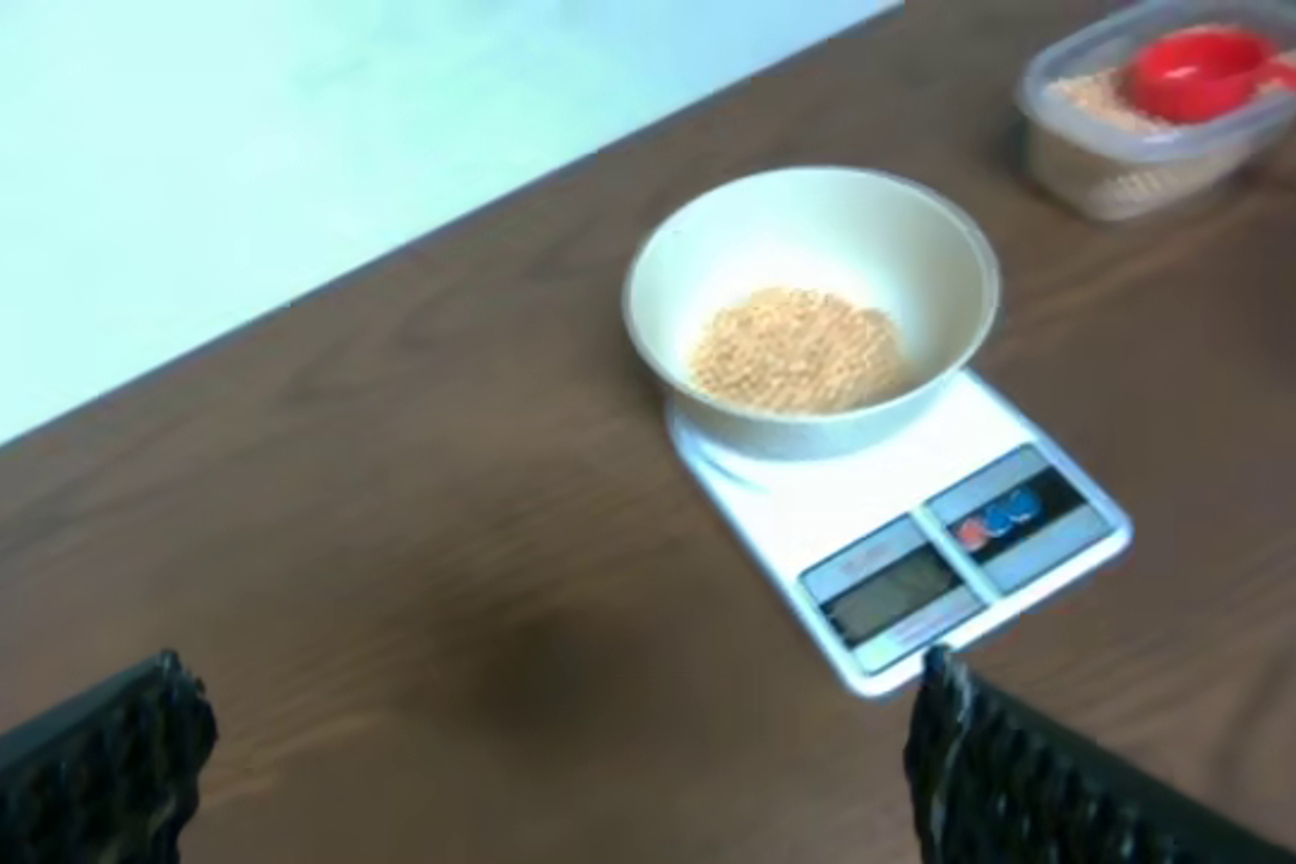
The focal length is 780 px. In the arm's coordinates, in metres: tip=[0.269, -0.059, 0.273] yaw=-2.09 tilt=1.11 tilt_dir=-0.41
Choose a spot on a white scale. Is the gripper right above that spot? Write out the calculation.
White scale: pixel (920, 536)
Where the gripper would land: below the image
Offset right in the image ~ 0.116 m
Offset up in the image ~ 0.153 m
Image right, in the arm's axes = (cos(yaw), sin(yaw)) = (cos(-2.09), sin(-2.09)) = (-0.496, -0.868)
Image up, in the arm's axes = (-sin(yaw), cos(yaw)) = (0.868, -0.496)
Move = offset right * image right + offset up * image up = 0.116 * (-0.496, -0.868) + 0.153 * (0.868, -0.496) = (0.075, -0.177) m
Target = tip + move = (0.269, -0.059) + (0.075, -0.177) = (0.344, -0.236) m
Length of the move = sqrt(0.075**2 + (-0.177)**2) = 0.192 m
Lined up (within 0.02 m)? 0.192 >= 0.02, so no
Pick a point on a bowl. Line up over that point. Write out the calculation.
Bowl: pixel (843, 231)
Where the gripper would land: below the image
Offset right in the image ~ 0.109 m
Offset up in the image ~ 0.312 m
Image right, in the arm's axes = (cos(yaw), sin(yaw)) = (cos(-2.09), sin(-2.09)) = (-0.496, -0.868)
Image up, in the arm's axes = (-sin(yaw), cos(yaw)) = (0.868, -0.496)
Move = offset right * image right + offset up * image up = 0.109 * (-0.496, -0.868) + 0.312 * (0.868, -0.496) = (0.217, -0.249) m
Target = tip + move = (0.269, -0.059) + (0.217, -0.249) = (0.486, -0.308) m
Length of the move = sqrt(0.217**2 + (-0.249)**2) = 0.330 m
Already lined up (within 0.02 m)? 0.330 >= 0.02, so no
